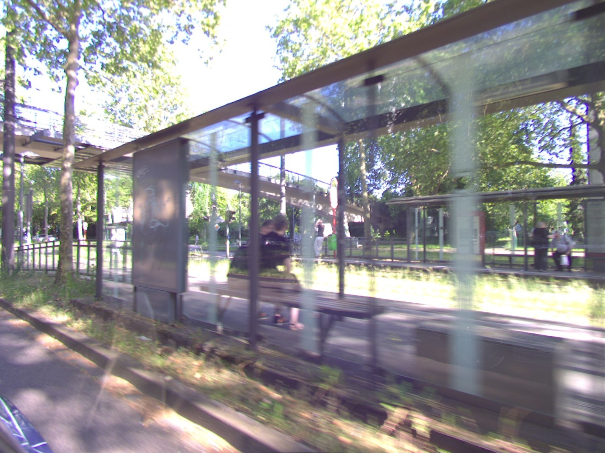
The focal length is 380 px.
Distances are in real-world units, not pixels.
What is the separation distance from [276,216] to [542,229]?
10567mm

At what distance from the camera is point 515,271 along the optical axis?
429 inches

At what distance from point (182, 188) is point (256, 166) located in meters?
1.46

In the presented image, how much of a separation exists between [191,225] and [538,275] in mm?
9617

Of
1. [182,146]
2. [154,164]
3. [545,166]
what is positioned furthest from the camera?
[545,166]

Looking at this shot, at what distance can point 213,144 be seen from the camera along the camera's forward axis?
4.15 meters

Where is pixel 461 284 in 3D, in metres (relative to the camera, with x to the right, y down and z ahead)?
(4.51, 1.58, 10.63)

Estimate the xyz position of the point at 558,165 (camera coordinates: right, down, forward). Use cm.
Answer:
(1381, -320, 2015)

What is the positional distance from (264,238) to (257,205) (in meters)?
0.85

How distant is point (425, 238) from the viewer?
50.9 feet

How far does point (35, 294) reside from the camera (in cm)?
727

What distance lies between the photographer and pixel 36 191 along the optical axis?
2058 inches

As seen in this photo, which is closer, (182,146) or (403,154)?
(182,146)

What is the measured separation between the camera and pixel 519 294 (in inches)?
302

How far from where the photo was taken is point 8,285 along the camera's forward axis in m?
9.22

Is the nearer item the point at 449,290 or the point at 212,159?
the point at 212,159

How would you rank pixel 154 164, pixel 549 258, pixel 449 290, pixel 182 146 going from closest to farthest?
1. pixel 182 146
2. pixel 154 164
3. pixel 449 290
4. pixel 549 258

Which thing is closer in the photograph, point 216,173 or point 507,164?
point 216,173

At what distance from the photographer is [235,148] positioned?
20.0 feet

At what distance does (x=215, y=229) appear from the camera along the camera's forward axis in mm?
4133

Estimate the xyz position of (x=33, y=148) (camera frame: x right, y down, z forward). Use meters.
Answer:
(-12.03, -3.40, 17.01)

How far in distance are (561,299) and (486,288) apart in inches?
54.6

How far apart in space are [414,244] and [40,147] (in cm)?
3096
